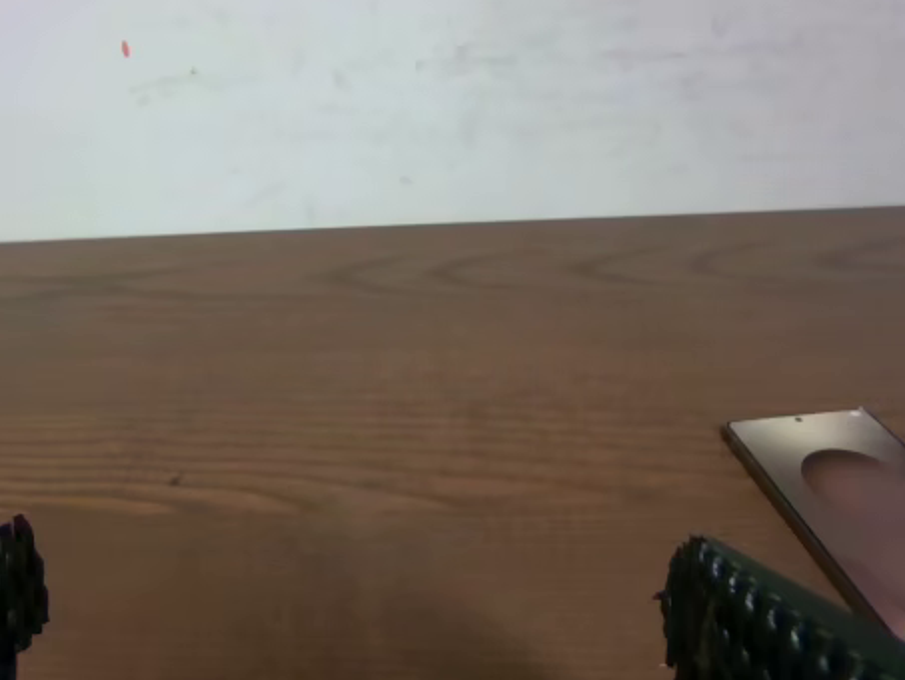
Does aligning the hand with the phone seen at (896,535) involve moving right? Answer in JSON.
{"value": true}
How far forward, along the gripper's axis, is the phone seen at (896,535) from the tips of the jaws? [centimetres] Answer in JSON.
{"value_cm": 14}
